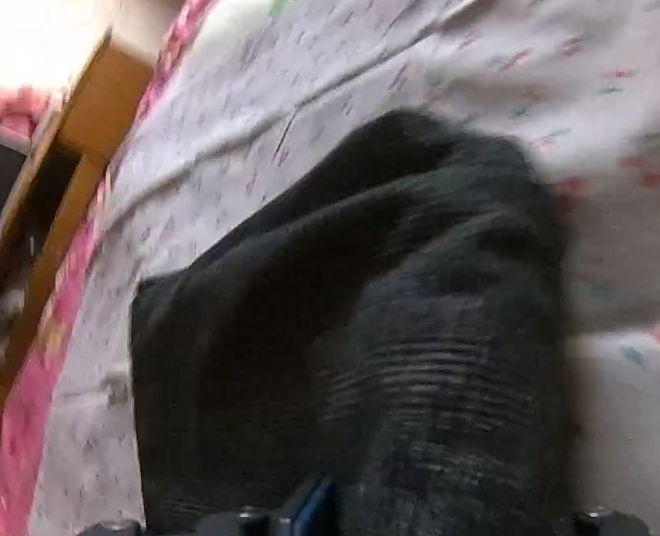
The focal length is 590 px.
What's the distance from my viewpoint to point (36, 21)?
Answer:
about 192.1 cm
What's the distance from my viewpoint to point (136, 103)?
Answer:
about 160.4 cm
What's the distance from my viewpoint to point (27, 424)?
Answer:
about 83.8 cm
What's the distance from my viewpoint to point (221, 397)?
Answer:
about 18.9 cm
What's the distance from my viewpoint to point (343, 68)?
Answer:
about 37.8 cm
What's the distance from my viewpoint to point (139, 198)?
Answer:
about 59.1 cm
